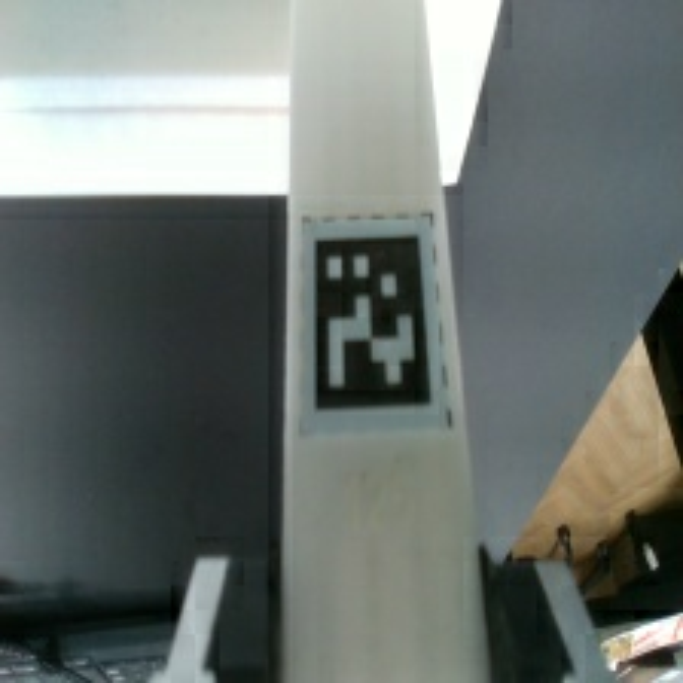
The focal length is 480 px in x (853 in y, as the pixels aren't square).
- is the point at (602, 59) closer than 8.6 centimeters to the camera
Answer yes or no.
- No
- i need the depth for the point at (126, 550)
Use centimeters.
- 36.6 centimeters or so.
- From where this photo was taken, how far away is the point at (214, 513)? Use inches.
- Somewhere near 13.9 inches.
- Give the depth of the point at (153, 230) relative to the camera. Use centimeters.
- Approximately 21.3 centimeters.
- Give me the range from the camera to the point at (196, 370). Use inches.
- It's roughly 10.5 inches from the lens.
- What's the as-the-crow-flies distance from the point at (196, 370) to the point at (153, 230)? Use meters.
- The distance is about 0.065 meters.
